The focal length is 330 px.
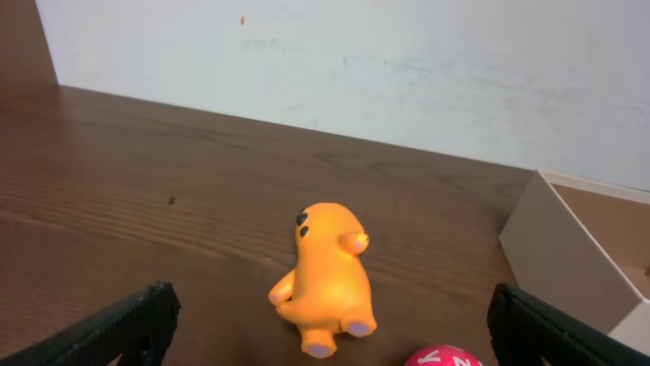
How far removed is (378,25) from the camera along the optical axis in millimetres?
518

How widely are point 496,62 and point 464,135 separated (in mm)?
130

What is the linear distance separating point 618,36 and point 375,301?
548 mm

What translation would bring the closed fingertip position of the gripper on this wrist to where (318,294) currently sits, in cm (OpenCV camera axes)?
(-0.6, 4.3, 13.3)

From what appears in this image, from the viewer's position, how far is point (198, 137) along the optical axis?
524mm

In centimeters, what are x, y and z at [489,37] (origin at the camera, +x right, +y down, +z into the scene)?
(25.1, -22.9, 51.0)

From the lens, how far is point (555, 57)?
515mm

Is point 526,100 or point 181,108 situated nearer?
point 526,100

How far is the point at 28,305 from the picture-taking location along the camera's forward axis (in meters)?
0.25

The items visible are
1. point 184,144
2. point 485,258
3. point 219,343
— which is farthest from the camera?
point 184,144

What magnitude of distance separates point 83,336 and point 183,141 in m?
0.48

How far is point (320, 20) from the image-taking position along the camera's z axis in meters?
0.52

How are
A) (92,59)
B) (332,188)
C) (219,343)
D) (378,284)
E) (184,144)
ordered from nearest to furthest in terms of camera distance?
(219,343) → (378,284) → (332,188) → (184,144) → (92,59)

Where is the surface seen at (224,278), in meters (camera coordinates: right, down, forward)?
(-0.094, 0.086, 0.300)

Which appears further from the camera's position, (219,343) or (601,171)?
(601,171)

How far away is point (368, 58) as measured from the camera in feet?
1.78

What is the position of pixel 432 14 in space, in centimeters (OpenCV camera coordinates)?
(16.0, -25.9, 50.2)

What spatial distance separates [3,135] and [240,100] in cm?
33.4

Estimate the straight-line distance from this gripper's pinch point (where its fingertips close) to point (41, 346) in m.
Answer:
0.06

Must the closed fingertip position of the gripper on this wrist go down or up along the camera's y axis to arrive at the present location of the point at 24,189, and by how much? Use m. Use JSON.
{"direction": "up", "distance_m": 0.027}

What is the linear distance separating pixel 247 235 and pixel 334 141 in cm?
28.5

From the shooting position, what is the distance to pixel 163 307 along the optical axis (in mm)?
89

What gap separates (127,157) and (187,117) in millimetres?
161

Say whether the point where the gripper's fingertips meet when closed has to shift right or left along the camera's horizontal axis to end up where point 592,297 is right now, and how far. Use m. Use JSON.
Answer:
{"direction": "right", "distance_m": 0.204}

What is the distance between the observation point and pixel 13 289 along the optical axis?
10.16 inches

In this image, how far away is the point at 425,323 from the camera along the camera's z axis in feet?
0.95

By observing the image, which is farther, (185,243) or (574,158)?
(574,158)
